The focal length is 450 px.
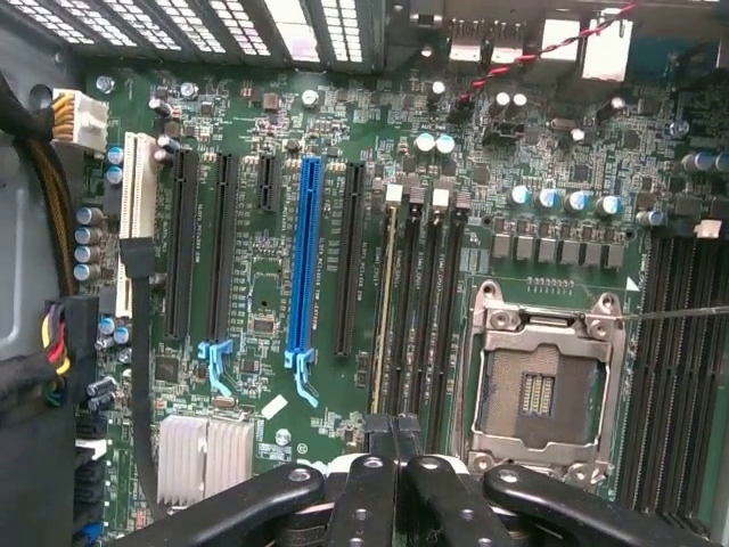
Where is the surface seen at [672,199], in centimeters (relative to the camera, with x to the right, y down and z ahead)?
(14.4, -3.7, 20.7)

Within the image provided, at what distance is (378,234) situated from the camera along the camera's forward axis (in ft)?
0.704

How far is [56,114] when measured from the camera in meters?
0.186

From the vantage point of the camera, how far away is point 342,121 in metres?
0.212

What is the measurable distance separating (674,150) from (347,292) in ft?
0.542

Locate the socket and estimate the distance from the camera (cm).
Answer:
(543, 388), 21.4 cm

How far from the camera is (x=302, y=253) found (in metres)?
0.209

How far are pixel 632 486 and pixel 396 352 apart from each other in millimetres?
132

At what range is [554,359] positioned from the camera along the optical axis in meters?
0.211

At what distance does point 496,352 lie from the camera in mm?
212

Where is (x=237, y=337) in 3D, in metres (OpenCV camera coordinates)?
(-0.062, 0.029, 0.222)

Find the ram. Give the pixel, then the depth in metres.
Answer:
(384,307), 0.209 metres

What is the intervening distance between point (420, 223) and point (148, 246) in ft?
0.413

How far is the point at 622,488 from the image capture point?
21.6cm

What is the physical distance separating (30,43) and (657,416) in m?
0.331

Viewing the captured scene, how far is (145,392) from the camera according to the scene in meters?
0.220
